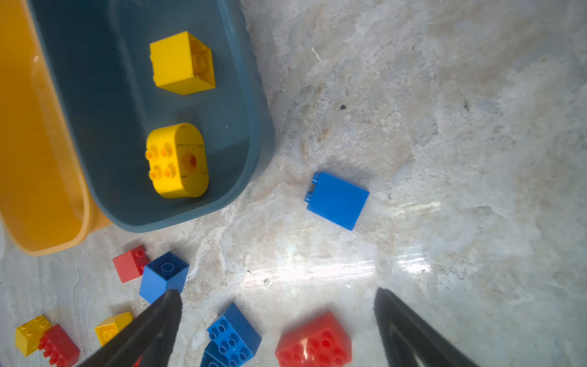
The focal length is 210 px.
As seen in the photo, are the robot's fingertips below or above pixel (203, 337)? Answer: Above
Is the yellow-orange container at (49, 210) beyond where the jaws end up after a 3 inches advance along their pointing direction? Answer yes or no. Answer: Yes
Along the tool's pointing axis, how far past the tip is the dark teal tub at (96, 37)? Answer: 7.0 inches
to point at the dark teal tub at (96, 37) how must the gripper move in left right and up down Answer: Left: 6.8 inches and up: 4.6 inches
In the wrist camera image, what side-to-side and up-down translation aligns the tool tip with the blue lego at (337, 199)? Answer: Right: 1.8 inches and up: 0.2 inches
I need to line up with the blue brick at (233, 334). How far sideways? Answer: Left: 1.7 inches
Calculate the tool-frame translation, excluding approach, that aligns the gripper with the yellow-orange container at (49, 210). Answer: Left: 11.3 inches and down: 2.3 inches
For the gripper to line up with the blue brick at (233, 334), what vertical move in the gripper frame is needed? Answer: Down: 5.2 inches
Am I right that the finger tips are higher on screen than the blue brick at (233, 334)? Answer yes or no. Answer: Yes
